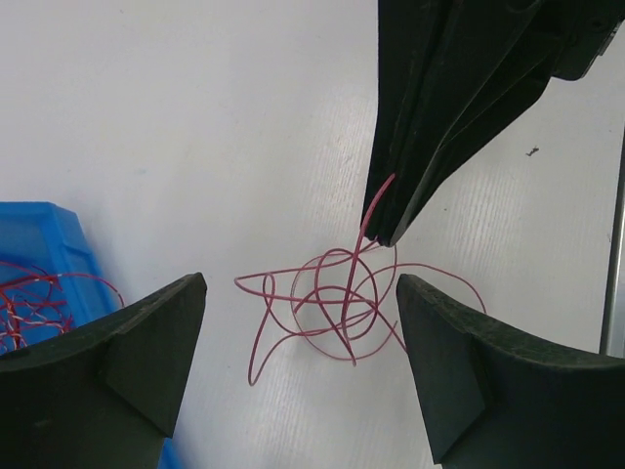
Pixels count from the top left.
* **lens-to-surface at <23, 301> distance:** 0.338 meters
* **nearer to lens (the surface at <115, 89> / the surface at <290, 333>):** the surface at <290, 333>
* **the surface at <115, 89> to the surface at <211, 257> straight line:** 0.207 meters
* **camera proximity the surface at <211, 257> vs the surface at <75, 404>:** the surface at <75, 404>
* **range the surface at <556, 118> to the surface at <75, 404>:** 0.392 meters
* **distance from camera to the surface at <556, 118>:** 0.332 meters
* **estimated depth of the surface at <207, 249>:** 0.340 meters
